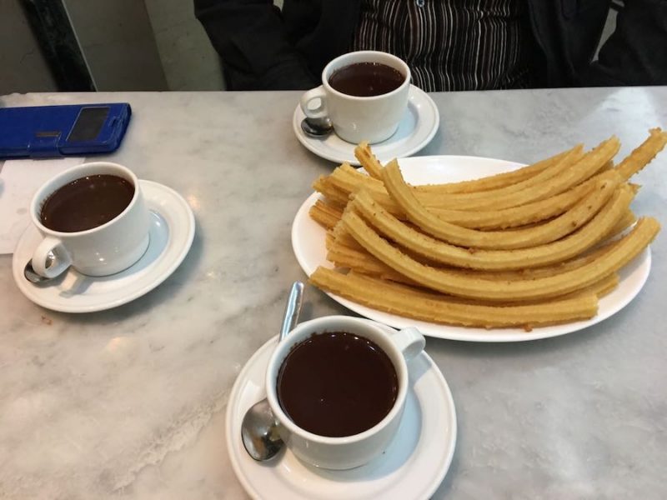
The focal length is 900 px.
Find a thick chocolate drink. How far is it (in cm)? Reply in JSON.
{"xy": [337, 384], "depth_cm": 56.6}
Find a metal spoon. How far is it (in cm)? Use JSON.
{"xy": [261, 412], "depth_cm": 59.5}
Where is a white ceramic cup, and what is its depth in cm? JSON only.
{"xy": [368, 437], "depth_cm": 53.5}
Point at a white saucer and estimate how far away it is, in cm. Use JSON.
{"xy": [125, 281], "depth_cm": 70.2}
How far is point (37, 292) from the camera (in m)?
0.687
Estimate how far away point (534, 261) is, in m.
0.663
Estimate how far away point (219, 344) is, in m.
0.675
